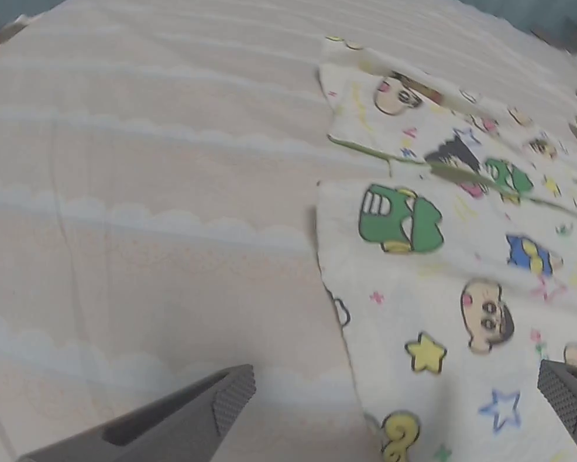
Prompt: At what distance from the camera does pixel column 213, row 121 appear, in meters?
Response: Approximately 0.226 meters.

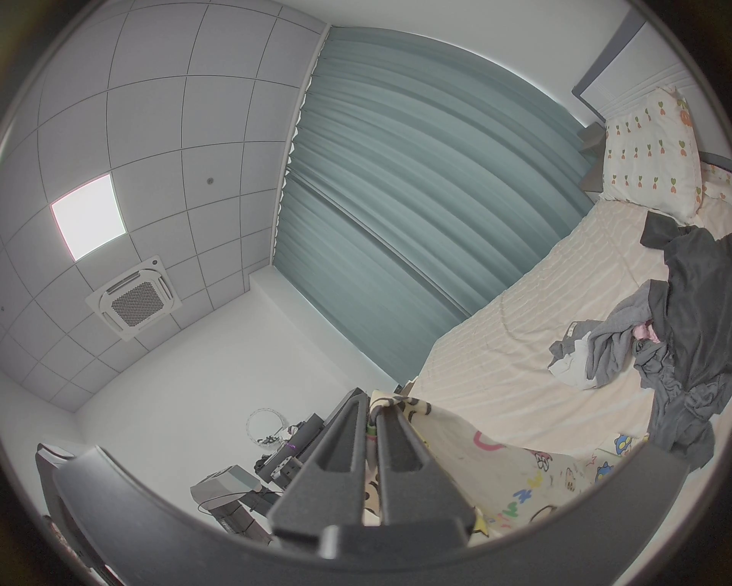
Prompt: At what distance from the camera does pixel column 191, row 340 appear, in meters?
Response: Approximately 2.285 meters.

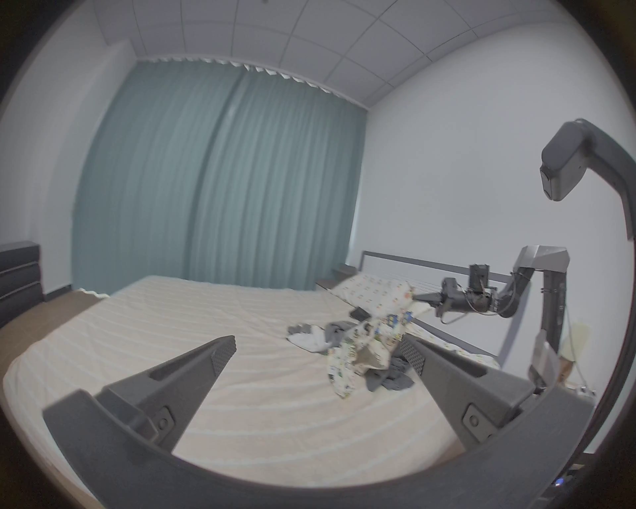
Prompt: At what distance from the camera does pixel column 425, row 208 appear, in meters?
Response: Approximately 1.176 meters.

